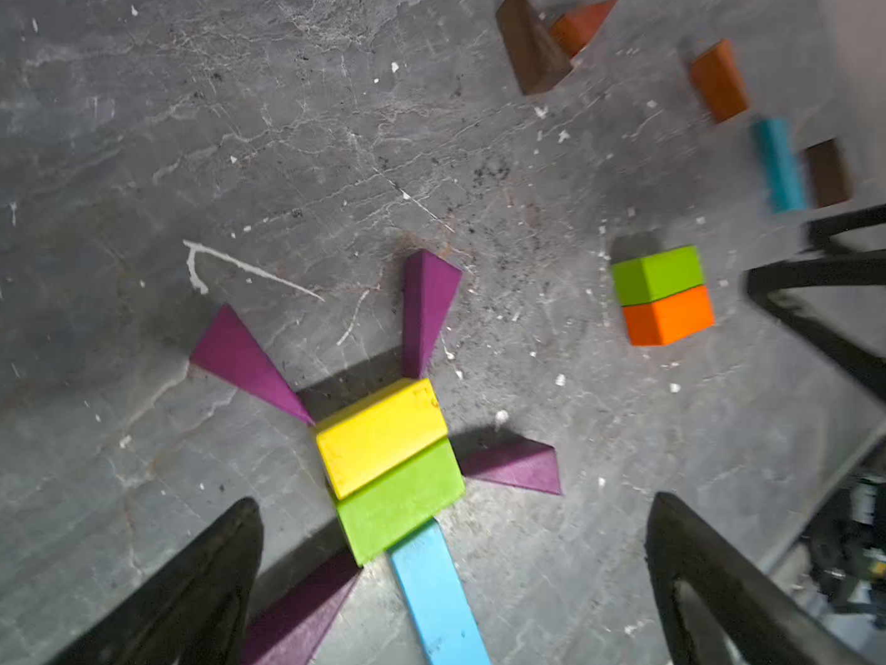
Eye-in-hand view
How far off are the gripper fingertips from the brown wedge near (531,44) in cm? 28.2
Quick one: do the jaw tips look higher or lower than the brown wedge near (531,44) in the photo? Lower
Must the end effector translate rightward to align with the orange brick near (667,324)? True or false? True
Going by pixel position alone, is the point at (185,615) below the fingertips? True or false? True
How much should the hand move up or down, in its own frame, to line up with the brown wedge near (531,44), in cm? up: 9.6
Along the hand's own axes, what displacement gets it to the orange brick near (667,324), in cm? right: 14.8, down: 6.7, forward: 18.8
